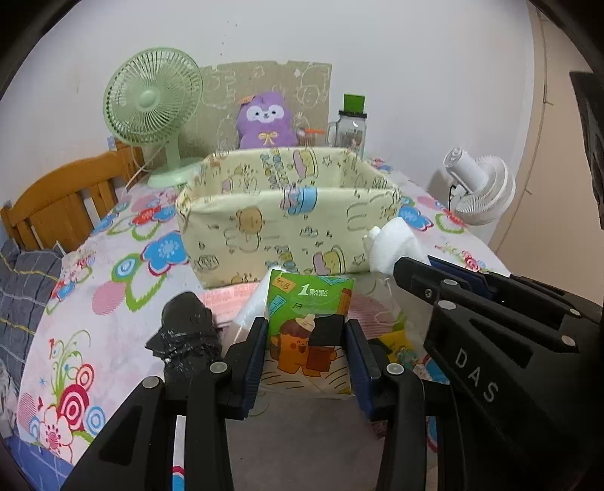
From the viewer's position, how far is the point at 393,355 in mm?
150

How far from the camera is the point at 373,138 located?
0.641 m

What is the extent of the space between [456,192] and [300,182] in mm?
635

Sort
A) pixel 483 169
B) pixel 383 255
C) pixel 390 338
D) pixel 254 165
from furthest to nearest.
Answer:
pixel 483 169, pixel 254 165, pixel 390 338, pixel 383 255

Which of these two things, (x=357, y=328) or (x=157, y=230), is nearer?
(x=357, y=328)

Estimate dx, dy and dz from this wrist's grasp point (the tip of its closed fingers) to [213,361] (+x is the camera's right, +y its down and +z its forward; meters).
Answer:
(-0.062, 0.031, 0.009)

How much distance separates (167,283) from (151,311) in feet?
0.133

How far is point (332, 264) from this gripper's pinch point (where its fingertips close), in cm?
10.4

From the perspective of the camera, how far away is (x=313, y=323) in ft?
0.374

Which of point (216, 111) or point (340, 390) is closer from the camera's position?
point (340, 390)

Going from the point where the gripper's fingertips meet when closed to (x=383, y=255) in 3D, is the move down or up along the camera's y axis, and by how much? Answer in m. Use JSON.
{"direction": "up", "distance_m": 0.040}

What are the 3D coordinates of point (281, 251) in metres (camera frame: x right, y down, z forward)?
(-0.020, -0.011, 0.203)

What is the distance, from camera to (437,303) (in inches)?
2.76

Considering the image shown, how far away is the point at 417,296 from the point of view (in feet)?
0.376

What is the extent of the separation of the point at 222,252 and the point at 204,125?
539 mm

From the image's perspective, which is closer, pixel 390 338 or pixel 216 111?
pixel 390 338

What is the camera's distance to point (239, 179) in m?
0.292

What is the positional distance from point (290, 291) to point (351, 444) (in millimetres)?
116

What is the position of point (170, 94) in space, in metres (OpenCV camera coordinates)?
(-0.248, -0.314, 0.291)

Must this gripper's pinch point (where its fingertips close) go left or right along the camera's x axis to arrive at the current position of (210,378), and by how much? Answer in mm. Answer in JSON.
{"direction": "left", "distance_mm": 31}

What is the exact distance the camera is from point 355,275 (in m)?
0.244

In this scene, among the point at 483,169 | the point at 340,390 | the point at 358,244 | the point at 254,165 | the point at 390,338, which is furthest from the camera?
the point at 483,169

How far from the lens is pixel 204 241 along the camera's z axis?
17.8 centimetres

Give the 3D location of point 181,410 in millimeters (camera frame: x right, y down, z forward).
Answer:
(-43, 51, 60)

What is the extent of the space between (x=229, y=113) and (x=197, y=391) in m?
0.665

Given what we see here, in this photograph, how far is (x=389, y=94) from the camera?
0.544m

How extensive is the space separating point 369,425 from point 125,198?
0.606 meters
